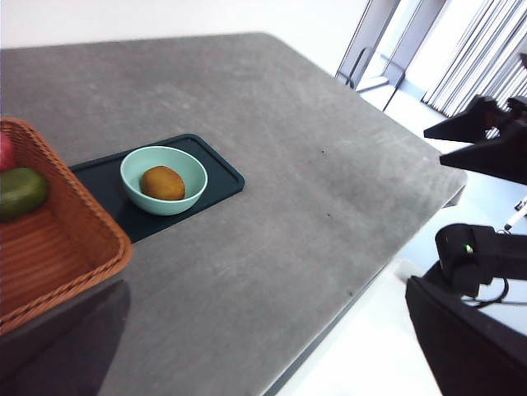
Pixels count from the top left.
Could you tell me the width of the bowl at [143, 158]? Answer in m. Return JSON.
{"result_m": 0.120}

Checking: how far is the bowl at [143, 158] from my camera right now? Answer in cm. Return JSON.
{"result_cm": 57.1}

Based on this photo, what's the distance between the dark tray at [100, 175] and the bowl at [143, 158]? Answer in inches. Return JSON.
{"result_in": 2.8}

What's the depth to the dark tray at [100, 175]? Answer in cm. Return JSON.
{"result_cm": 57.5}

